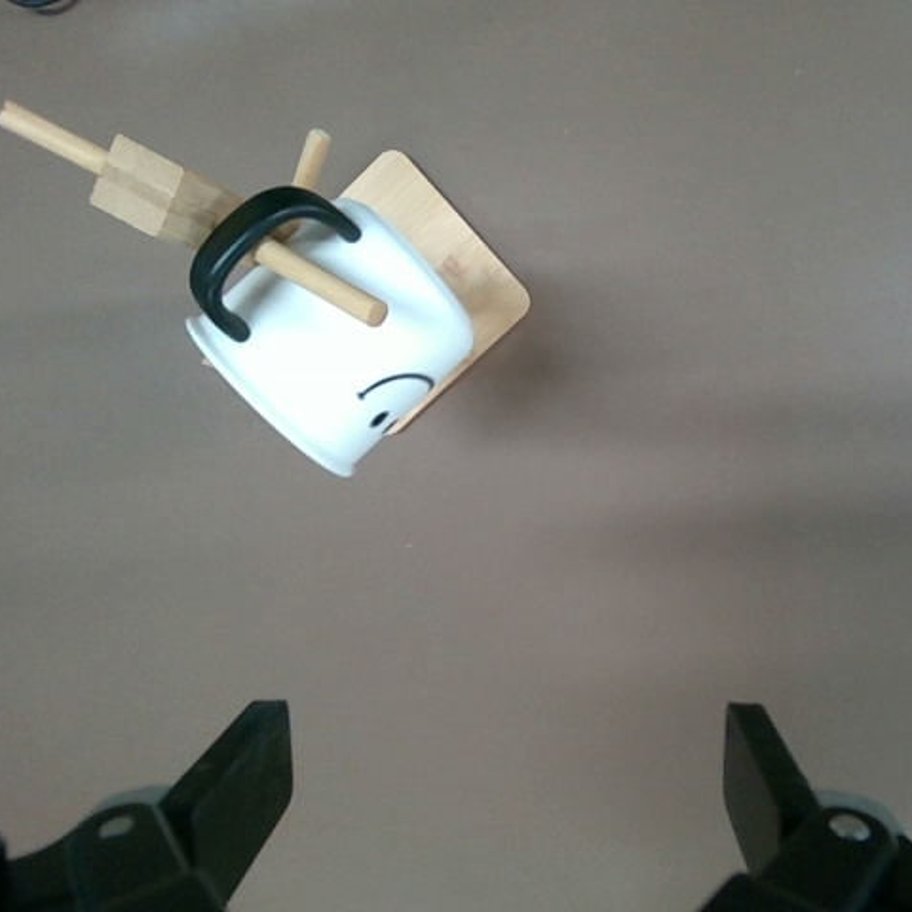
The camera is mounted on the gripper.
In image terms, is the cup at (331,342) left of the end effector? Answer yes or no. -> yes
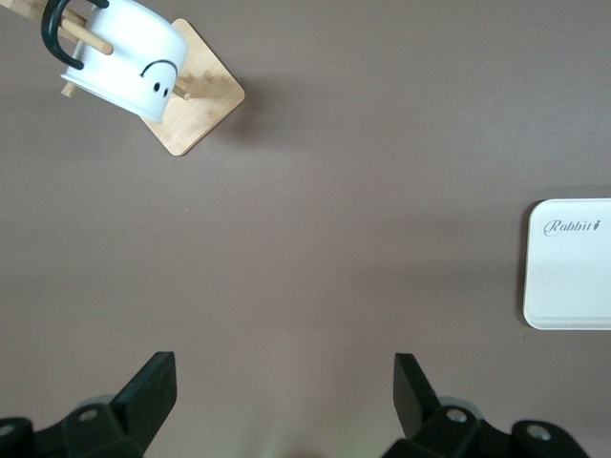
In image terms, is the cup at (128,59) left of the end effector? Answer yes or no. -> yes
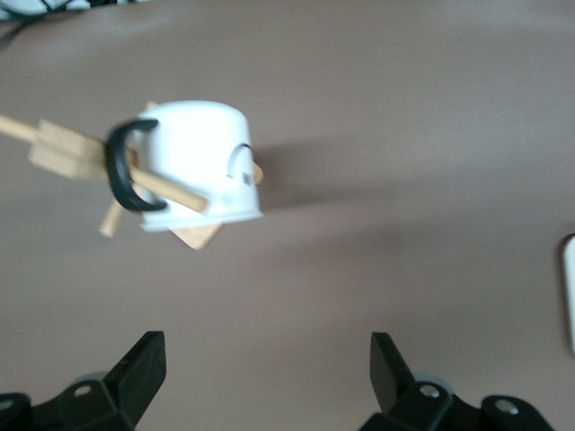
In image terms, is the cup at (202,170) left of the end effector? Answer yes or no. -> yes
